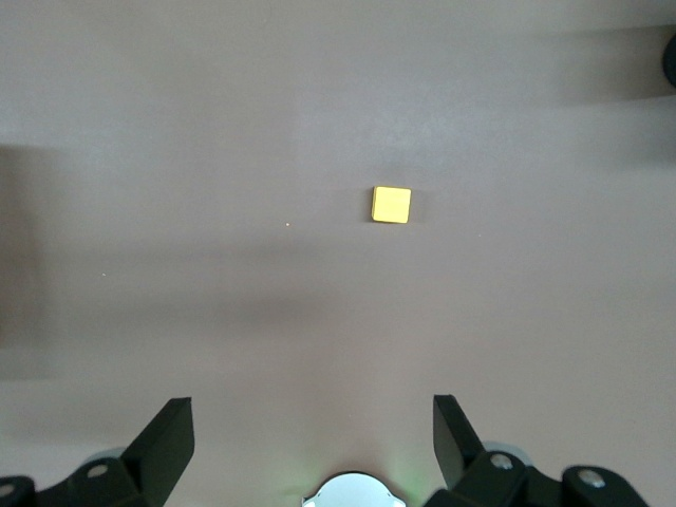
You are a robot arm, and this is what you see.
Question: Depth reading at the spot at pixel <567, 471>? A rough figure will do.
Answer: Roughly 100 mm

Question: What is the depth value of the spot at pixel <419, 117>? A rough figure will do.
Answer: Roughly 615 mm

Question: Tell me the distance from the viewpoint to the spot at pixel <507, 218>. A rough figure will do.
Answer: Roughly 641 mm

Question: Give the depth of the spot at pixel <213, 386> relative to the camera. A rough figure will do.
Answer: Roughly 708 mm

